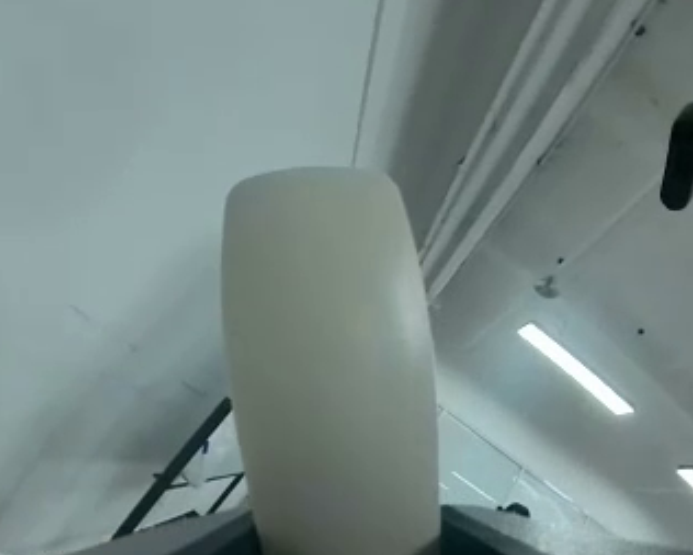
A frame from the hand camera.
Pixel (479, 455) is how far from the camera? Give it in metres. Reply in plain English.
The distance from the camera to pixel (479, 455) is 2.882 metres.
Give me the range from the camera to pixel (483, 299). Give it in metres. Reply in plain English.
In this image, the depth of pixel (483, 299) is roughly 3.325 metres.
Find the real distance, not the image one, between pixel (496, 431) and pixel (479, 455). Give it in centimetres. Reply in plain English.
Pixel (479, 455) lies at a distance from pixel (496, 431) of about 36.0 centimetres.
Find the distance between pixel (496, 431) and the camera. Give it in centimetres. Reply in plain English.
The range from the camera to pixel (496, 431) is 307.0 centimetres.
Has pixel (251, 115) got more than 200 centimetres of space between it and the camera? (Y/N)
N
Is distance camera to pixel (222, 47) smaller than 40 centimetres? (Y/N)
N
